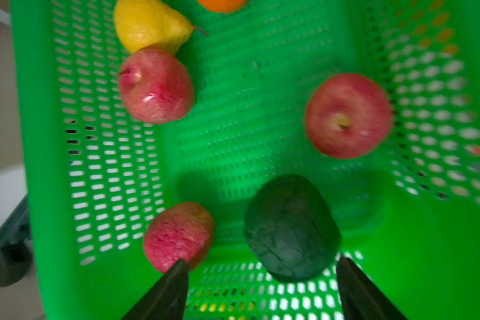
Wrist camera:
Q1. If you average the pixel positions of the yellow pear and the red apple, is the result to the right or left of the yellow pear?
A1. right

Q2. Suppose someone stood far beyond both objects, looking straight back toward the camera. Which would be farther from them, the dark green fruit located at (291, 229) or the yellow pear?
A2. the dark green fruit

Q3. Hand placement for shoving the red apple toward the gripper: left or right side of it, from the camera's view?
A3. right

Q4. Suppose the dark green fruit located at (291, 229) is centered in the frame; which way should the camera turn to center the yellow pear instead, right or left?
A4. left

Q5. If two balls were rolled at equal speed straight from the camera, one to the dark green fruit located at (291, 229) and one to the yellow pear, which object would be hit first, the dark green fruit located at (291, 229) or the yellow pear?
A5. the dark green fruit

